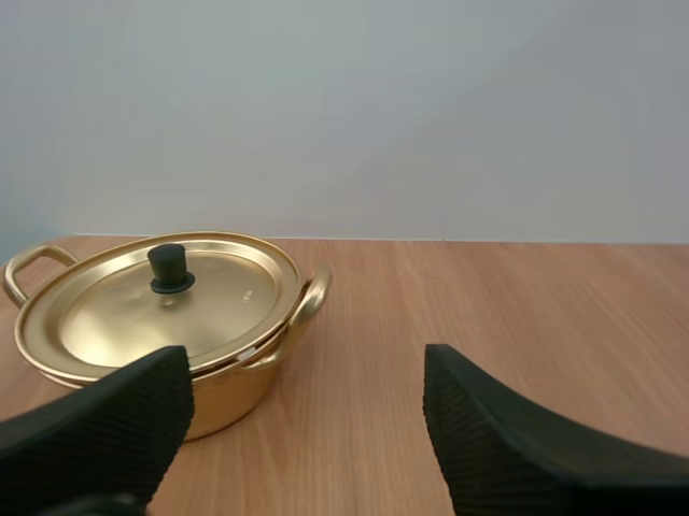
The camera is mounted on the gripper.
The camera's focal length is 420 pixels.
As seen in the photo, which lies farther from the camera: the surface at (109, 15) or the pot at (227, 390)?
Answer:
surface at (109, 15)
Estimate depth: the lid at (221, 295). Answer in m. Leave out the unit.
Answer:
0.268
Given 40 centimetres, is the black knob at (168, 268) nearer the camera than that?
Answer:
yes
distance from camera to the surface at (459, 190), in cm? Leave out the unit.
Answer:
47.5
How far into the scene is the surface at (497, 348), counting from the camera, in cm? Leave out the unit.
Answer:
34.3
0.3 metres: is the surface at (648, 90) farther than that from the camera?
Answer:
yes
